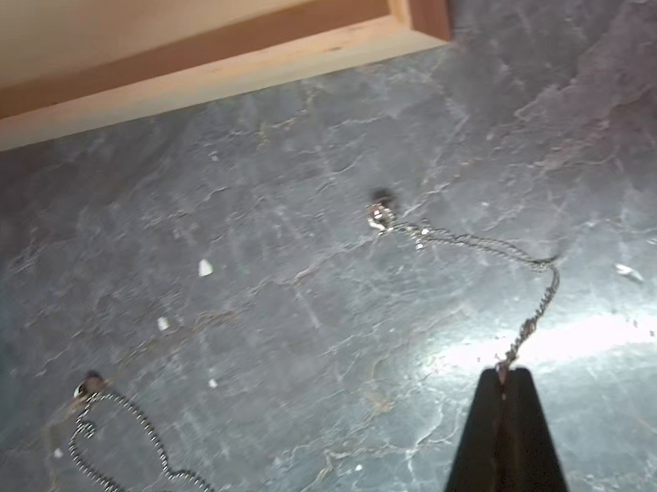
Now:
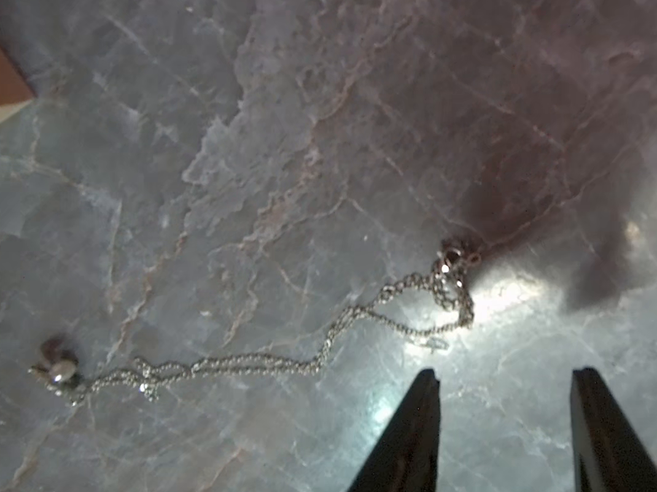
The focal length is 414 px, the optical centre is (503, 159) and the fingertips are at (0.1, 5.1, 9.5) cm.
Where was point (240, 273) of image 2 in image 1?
[521, 184]
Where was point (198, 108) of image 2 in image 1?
[545, 75]
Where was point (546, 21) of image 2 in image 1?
out of view
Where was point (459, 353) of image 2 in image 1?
[647, 289]
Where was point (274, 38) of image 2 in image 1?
[611, 49]
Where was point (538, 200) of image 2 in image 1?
out of view
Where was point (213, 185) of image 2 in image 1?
[531, 123]
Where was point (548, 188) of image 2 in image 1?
out of view
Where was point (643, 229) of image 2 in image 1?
out of view
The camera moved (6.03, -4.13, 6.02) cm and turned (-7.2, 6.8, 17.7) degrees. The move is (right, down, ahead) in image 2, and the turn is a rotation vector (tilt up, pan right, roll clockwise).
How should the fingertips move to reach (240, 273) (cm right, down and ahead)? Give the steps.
In image 1: (521, 184)
Lens distortion: small
Corrected for the turn = (521, 184) rotated by (7.2, -6.8, -17.7) degrees = (471, 134)
Shift in x = 471 - 240 = 231 px
Pixels from centre = 471 - 503 = -32 px
Depth = (focal length * move right - pixels from centre * move ahead) / shift = (414 * 6.03 - (-32) * 6.02) / 231 = (2496.42 - (-192.64)) / 231 = 2689.06 / 231 = 11.6 cm
Right of the camera ~ -7.4 cm
Down from the camera ~ 3.0 cm
From the fingertips = (right, down, depth) - fingertips = (-7.4, 3.0, 11.6) - (0.1, 5.1, 9.5) = (-7.5, -2.1, 2.1) cm
Between the fingers? no
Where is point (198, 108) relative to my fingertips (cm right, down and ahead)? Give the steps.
In image 1: (545, 75)
Lens distortion: small
Corrected for the turn = (545, 75) rotated by (7.2, -6.8, -17.7) degrees = (460, 18)
Shift in x = 460 - 198 = 262 px
Pixels from centre = 460 - 503 = -43 px
Depth = (focal length * move right - pixels from centre * move ahead) / shift = (414 * 6.03 - (-43) * 6.02) / 262 = (2496.42 - (-258.86)) / 262 = 2755.28 / 262 = 10.5 cm
Right of the camera = (x - centre x) * depth / focal length = (198 - 503) * 10.5 / 414 = -7.7 cm
Down from the camera = (y - centre y) * depth / focal length = (108 - 159) * 10.5 / 414 = -1.3 cm
From the fingertips = (right, down, depth) - fingertips = (-7.7, -1.3, 10.5) - (0.1, 5.1, 9.5) = (-7.8, -6.4, 1.0) cm
Between the fingers? no
